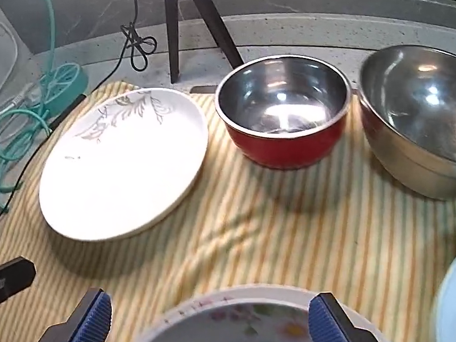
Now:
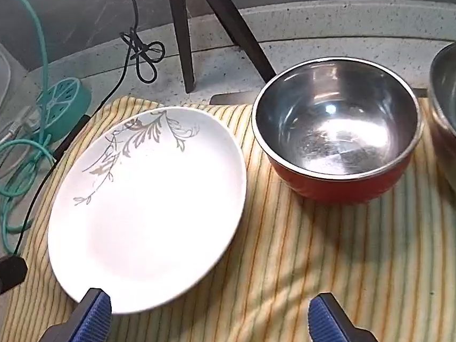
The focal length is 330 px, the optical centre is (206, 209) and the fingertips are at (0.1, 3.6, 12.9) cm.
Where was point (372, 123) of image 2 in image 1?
[313, 106]
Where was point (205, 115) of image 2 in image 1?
[181, 96]
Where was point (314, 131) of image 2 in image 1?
[267, 113]
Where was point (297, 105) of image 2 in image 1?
[254, 90]
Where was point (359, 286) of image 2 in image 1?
[292, 231]
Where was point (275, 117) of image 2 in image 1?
[236, 98]
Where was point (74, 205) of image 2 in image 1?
[64, 161]
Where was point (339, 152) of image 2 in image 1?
[285, 129]
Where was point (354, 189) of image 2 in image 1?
[289, 149]
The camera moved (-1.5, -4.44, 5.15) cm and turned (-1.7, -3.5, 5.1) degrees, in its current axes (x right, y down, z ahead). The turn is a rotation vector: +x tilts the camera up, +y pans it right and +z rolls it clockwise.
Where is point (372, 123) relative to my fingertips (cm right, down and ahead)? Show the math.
Same point in image 1: (313, 106)
Lens distortion: too large to triangulate
Depth ≈ 20.6 cm
Right of the camera ≈ 11.8 cm
Down from the camera ≈ -6.1 cm
Offset = (right, down, depth) − fingertips = (11.8, -6.1, 20.6) − (0.1, 3.6, 12.9) = (11.7, -9.7, 7.7) cm
Between the fingers? no
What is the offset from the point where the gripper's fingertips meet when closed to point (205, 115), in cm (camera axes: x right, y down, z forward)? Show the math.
Same point in image 1: (181, 96)
Lens distortion: too large to triangulate
Depth ≈ 25.7 cm
Right of the camera ≈ -0.1 cm
Down from the camera ≈ -7.6 cm
Offset = (right, down, depth) − fingertips = (-0.1, -7.6, 25.7) − (0.1, 3.6, 12.9) = (-0.2, -11.2, 12.8) cm
Between the fingers? no
